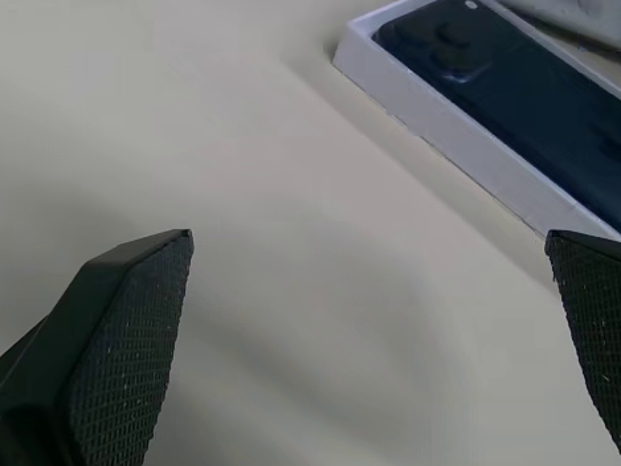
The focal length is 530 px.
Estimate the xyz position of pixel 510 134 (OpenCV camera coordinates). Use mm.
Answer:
(75, -37, 193)

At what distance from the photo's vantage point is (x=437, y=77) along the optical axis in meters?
0.20

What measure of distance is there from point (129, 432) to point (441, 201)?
14.7 cm

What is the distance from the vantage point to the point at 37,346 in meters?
0.06

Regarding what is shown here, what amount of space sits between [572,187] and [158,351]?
159 mm

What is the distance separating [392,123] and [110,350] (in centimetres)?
16.7

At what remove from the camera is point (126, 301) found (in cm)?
7.1

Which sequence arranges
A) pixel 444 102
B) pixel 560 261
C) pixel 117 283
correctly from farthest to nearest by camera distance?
pixel 444 102
pixel 560 261
pixel 117 283

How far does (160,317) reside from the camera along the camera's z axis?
85 millimetres

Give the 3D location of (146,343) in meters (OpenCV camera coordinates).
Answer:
(-0.024, 0.016, 0.079)

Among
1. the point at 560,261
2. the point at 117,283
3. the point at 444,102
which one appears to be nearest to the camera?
the point at 117,283

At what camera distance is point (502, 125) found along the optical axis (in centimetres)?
19.5

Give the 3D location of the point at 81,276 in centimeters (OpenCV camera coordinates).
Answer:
(-3.3, 0.6, 7.5)

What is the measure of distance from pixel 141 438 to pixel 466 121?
15.7 centimetres

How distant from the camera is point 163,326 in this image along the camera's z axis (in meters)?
0.09

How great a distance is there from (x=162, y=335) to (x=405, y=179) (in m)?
0.13

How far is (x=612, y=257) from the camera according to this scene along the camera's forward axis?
0.08 metres

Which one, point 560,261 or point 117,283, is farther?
point 560,261

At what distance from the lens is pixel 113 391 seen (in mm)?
69

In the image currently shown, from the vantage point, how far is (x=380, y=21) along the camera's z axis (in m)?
0.21

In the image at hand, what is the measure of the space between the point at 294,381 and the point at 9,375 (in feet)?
0.29

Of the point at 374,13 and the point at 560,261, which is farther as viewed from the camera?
the point at 374,13
